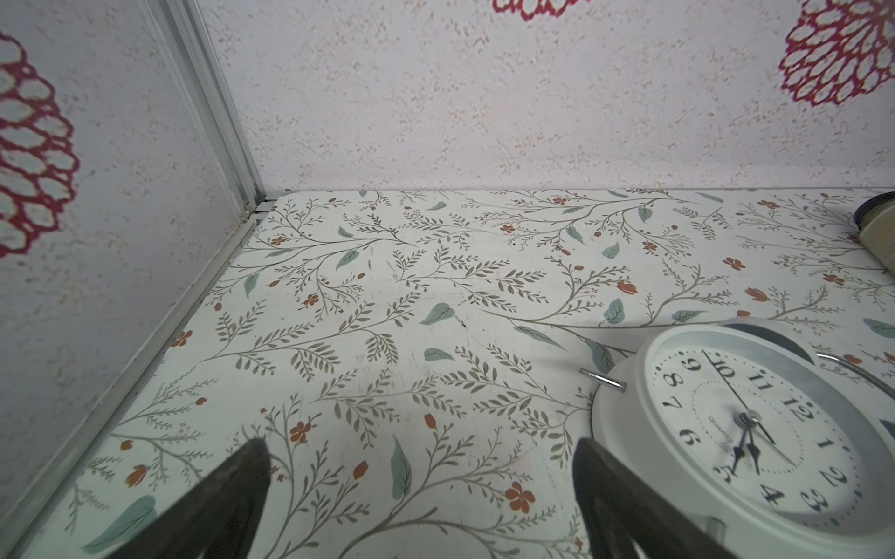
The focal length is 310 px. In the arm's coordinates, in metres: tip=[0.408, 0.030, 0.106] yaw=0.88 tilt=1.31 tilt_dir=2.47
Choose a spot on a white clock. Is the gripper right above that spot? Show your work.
White clock: at (750, 435)
Going straight down, the gripper lands at: (429, 540)
Gap right in the image ≈ 0.157 m
Gap up in the image ≈ 0.026 m
Image right, in the arm's axes = (cos(yaw), sin(yaw)) = (cos(0.88), sin(0.88)) = (0.637, 0.771)
Image up, in the arm's axes = (-sin(yaw), cos(yaw)) = (-0.771, 0.637)
Move = gap right · image right + gap up · image up = 0.157 · (0.637, 0.771) + 0.026 · (-0.771, 0.637) = (0.080, 0.138) m
New position = tip + move = (0.408, 0.030) + (0.080, 0.138) = (0.488, 0.168) m
Length of the move = √(0.080² + 0.138²) = 0.160 m
Lined up (within 0.02 m)? 0.160 ≥ 0.02, so no
